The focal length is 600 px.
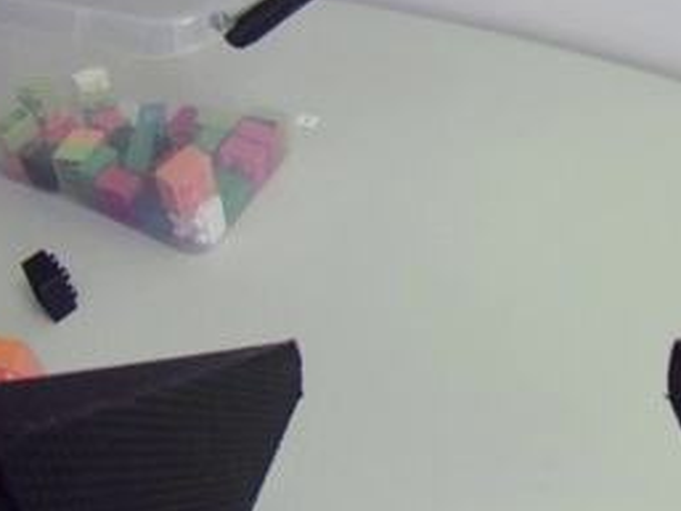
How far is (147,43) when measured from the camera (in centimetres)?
26.1

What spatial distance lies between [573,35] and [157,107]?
52.8 centimetres

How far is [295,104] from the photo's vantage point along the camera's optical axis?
535 mm

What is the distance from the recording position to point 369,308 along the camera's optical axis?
0.375m

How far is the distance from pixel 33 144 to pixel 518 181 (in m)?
0.381

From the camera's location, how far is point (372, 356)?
1.148ft

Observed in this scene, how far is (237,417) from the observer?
0.287ft

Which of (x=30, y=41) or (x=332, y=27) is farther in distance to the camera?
(x=332, y=27)

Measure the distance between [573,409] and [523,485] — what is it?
5.9 cm

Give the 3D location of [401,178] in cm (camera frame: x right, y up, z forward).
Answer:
(4.7, 6.0, 46.4)

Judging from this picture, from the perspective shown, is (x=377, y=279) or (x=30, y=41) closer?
(x=30, y=41)

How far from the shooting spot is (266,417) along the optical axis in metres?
0.097

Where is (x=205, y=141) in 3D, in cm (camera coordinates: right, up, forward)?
(-8.2, 6.5, 34.8)

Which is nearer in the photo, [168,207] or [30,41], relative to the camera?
[30,41]

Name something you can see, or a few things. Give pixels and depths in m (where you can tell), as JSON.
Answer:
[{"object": "container", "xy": [123, 9]}, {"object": "black brick", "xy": [54, 281], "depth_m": 0.346}]

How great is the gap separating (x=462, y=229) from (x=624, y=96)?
0.294 m

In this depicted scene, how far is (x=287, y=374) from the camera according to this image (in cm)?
10.5

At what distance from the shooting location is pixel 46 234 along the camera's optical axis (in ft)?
1.370
